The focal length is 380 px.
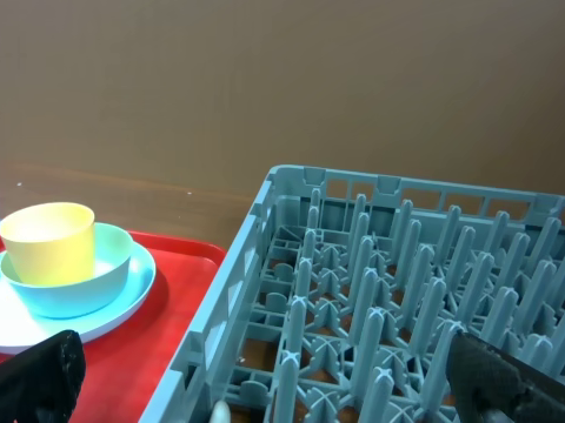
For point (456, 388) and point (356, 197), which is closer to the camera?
point (456, 388)

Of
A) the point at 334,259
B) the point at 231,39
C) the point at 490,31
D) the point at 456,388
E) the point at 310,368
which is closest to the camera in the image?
the point at 456,388

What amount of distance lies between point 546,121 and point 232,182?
0.472m

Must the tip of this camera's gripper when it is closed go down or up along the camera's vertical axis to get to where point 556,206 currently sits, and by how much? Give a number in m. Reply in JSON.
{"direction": "up", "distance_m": 0.041}

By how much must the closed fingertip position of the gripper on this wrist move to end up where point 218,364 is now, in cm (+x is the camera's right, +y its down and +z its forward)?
(-3.9, 6.9, 15.9)

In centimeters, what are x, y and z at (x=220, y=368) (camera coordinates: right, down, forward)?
(-4.2, 10.7, 25.8)

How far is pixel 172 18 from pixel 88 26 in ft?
0.473

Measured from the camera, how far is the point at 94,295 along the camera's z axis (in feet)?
1.091

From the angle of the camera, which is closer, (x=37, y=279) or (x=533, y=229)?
(x=37, y=279)

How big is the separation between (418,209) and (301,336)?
26.4 centimetres

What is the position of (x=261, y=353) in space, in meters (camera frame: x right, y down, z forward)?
(-0.019, 0.125, 0.336)

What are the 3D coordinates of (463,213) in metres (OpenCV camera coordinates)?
(0.229, 0.002, 0.495)

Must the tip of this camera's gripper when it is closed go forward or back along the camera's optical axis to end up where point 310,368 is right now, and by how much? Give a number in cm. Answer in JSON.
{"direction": "forward", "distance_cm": 20.9}

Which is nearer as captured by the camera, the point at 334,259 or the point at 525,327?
the point at 525,327

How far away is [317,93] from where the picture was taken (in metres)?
0.572

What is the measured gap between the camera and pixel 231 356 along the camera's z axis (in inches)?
11.26

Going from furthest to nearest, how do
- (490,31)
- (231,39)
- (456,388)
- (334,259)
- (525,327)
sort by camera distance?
(231,39) > (490,31) > (334,259) > (525,327) > (456,388)

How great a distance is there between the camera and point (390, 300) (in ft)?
1.297

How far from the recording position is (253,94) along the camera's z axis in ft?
1.932

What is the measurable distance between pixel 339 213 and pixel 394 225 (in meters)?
0.071

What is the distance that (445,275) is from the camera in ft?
1.469

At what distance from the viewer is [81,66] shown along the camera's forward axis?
61.4cm

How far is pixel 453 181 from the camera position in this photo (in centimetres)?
59.4

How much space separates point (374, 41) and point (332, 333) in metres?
0.398

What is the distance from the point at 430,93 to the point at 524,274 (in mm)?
272

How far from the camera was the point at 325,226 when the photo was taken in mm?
510

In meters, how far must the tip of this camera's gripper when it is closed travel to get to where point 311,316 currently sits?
0.285
